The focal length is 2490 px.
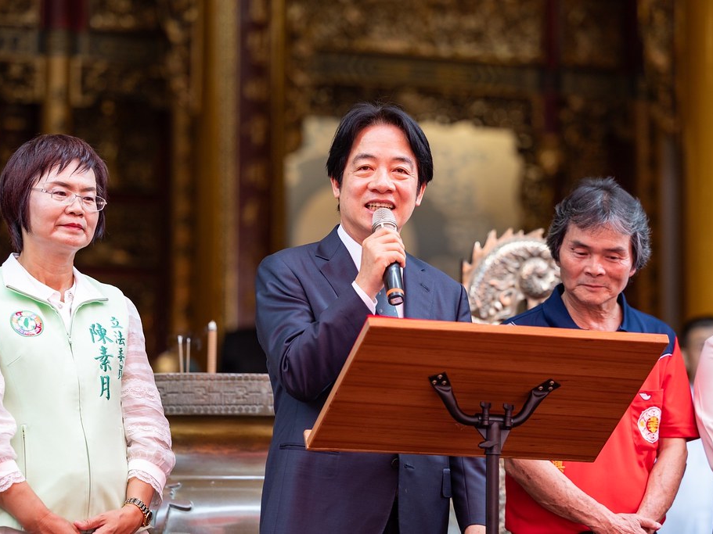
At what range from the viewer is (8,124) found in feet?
42.6

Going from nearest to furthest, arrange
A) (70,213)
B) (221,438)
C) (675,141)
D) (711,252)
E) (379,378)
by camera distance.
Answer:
(379,378) < (70,213) < (221,438) < (711,252) < (675,141)

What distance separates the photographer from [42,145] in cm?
441

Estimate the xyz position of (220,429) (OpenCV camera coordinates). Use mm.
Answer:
(-317, 379, 5783)

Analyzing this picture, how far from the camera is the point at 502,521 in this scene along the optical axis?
5815mm

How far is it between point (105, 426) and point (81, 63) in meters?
8.60

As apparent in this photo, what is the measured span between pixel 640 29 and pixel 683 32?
2.98 ft

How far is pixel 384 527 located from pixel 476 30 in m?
10.3

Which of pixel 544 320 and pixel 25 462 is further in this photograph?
pixel 544 320

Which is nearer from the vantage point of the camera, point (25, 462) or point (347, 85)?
point (25, 462)

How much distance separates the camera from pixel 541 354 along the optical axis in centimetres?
355

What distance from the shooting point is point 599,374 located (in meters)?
3.64

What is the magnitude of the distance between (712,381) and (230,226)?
7497 millimetres

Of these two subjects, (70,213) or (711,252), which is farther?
(711,252)

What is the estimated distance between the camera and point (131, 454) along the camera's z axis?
436 centimetres

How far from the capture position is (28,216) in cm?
435

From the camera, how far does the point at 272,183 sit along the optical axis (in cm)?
1244

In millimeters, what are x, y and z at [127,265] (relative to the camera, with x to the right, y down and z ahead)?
(-1212, -8, 13133)

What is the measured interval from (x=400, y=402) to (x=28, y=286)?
3.04ft

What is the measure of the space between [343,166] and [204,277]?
7946 mm

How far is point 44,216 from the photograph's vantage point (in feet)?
14.1

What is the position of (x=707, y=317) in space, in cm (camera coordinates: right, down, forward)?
(131, 19, 930)

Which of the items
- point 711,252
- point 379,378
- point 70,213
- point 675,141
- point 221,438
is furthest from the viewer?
point 675,141
